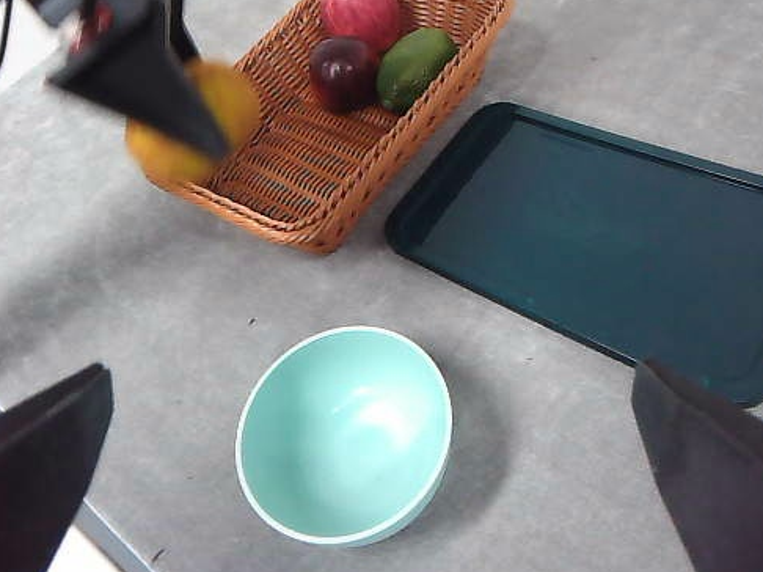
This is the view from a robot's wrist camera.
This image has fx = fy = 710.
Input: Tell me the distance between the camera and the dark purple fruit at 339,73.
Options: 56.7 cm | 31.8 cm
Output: 56.7 cm
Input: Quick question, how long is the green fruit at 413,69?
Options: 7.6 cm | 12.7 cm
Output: 7.6 cm
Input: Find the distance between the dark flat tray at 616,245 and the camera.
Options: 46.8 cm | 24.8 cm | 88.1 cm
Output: 46.8 cm
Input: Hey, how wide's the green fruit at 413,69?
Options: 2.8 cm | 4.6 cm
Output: 4.6 cm
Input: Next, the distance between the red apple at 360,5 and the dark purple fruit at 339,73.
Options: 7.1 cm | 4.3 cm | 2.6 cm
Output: 7.1 cm
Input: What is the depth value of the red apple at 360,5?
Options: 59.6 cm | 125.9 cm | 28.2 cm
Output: 59.6 cm
